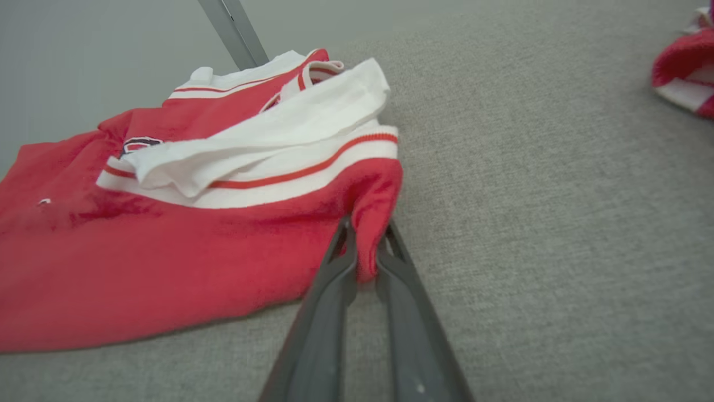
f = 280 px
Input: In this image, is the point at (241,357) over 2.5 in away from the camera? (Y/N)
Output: Y.
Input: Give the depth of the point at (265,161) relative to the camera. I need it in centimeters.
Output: Roughly 13.1 cm from the viewpoint.
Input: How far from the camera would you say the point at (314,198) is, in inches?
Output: That's 4.5 in.
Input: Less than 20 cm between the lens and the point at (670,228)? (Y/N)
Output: Y.
